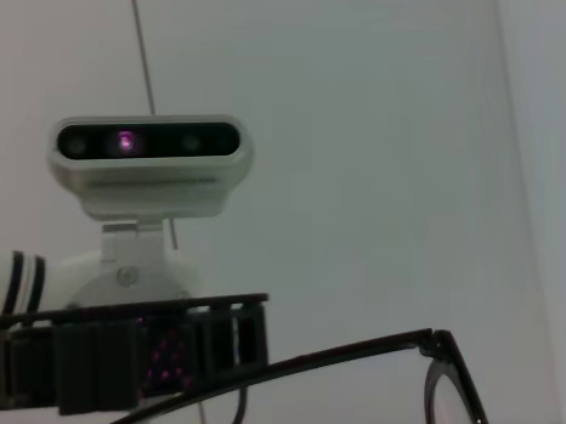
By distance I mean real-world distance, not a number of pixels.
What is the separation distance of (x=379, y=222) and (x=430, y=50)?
0.202m

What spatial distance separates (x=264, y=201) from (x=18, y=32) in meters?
0.297

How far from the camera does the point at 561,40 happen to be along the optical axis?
729mm

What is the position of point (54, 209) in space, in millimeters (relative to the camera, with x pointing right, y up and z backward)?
(-232, 3, -764)

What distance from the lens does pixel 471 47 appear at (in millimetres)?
824

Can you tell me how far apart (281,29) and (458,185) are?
26.5 cm

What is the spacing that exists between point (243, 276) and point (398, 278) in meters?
0.176

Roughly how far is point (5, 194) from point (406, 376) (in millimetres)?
472

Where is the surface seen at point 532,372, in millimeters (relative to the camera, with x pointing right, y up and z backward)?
(292, -187, -856)

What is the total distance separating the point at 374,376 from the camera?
834mm

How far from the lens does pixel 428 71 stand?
32.18 inches

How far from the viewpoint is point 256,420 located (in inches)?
32.39

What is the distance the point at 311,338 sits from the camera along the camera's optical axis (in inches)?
32.26

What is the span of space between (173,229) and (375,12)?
0.323m

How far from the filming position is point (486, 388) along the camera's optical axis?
0.851 meters

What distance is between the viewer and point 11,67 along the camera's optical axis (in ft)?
2.445

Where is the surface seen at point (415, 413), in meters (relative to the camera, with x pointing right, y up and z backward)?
(0.152, -0.230, -0.843)

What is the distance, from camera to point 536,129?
2.643 feet
